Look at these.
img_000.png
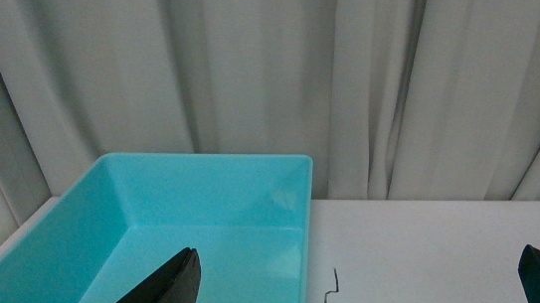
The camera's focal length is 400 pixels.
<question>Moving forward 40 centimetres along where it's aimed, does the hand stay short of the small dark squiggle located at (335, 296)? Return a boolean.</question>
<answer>false</answer>
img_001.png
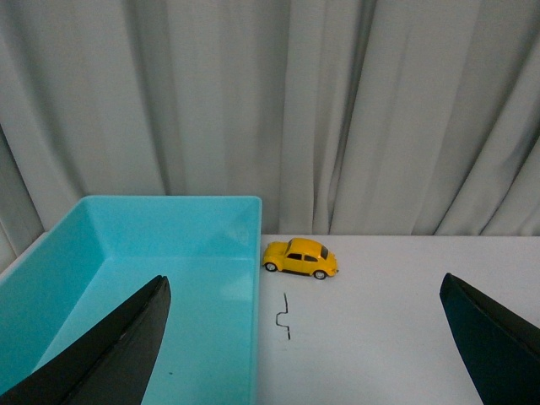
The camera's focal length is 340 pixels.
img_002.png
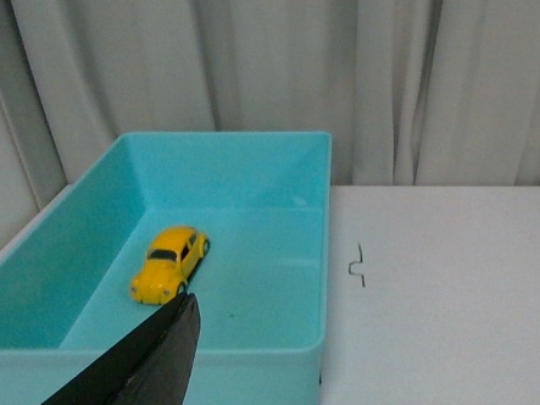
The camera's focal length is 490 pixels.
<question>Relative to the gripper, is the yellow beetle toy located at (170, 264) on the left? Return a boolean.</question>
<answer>true</answer>
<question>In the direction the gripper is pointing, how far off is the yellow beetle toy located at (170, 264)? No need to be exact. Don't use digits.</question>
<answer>twenty-eight centimetres</answer>
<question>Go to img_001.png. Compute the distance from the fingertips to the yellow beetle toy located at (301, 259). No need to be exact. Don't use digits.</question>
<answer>thirty-six centimetres</answer>
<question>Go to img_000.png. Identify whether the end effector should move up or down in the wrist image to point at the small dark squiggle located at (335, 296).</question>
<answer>down</answer>
